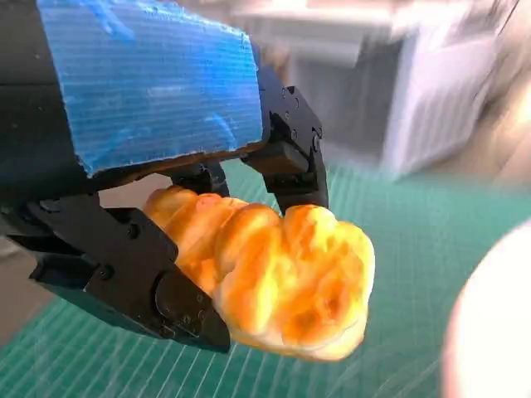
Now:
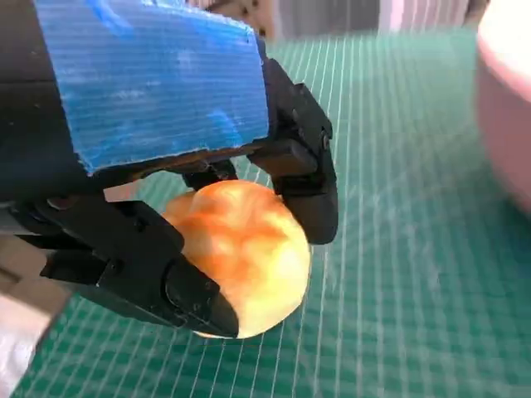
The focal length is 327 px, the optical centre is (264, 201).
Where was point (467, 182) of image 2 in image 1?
out of view
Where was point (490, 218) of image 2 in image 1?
out of view
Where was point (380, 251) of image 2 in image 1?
out of view
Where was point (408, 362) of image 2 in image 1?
out of view
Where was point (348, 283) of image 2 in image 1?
out of view
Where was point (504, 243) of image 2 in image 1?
out of view
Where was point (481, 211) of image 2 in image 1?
out of view
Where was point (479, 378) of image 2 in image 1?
out of view
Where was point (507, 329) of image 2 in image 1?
out of view
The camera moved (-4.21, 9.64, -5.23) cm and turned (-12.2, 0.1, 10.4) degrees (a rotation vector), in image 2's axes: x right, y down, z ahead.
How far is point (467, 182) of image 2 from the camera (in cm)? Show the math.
In image 1: out of view, so can't triangulate
Estimated depth ≈ 21.9 cm
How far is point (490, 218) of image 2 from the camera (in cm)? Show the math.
In image 1: out of view, so can't triangulate
Estimated depth ≈ 19.7 cm
